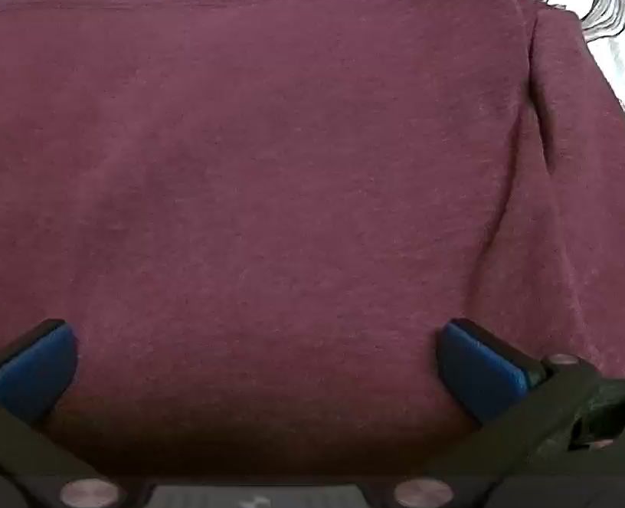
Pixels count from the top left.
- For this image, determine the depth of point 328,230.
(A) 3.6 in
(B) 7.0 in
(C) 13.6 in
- B
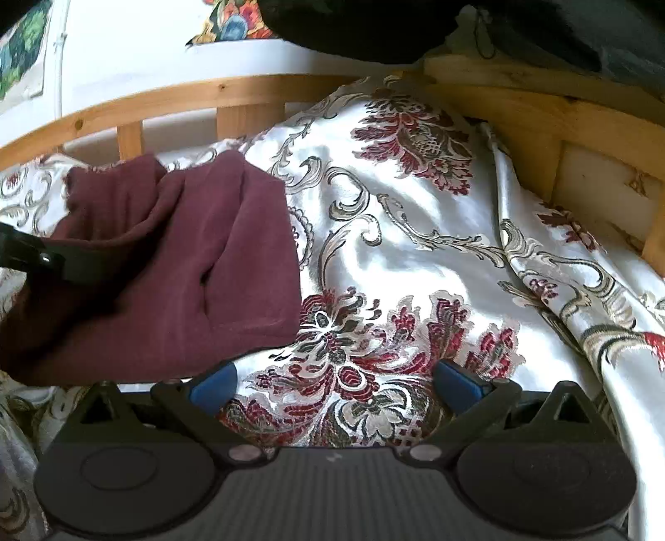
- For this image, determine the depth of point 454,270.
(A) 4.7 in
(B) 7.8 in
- B
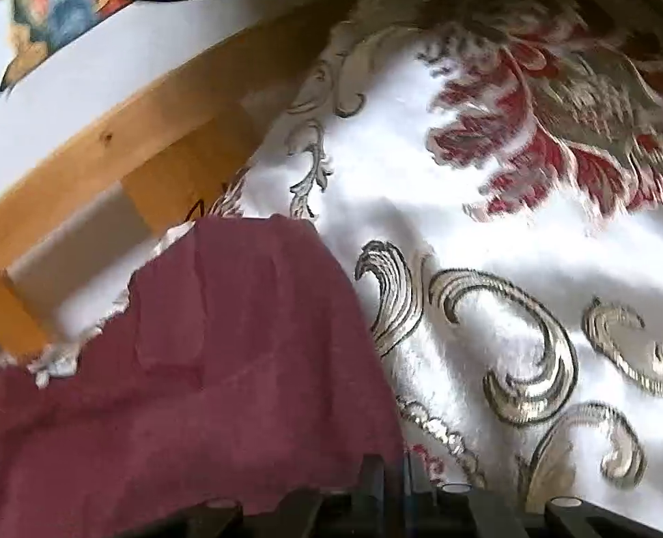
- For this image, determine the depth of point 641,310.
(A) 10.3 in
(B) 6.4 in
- B
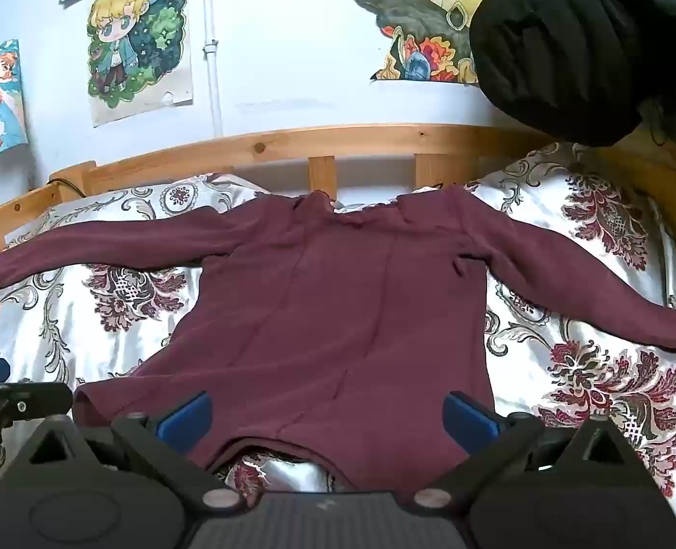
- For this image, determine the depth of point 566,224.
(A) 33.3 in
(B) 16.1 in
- B
